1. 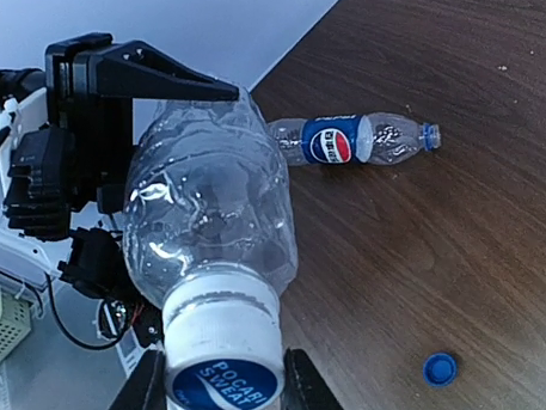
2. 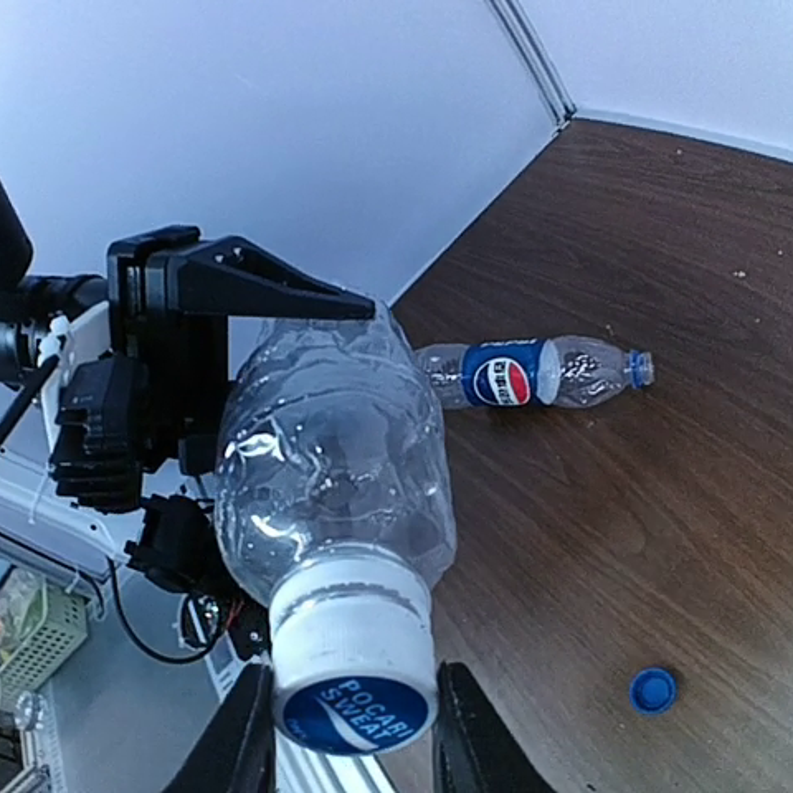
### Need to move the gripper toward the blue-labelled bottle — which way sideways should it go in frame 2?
Right.

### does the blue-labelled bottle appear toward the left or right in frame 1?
Right.

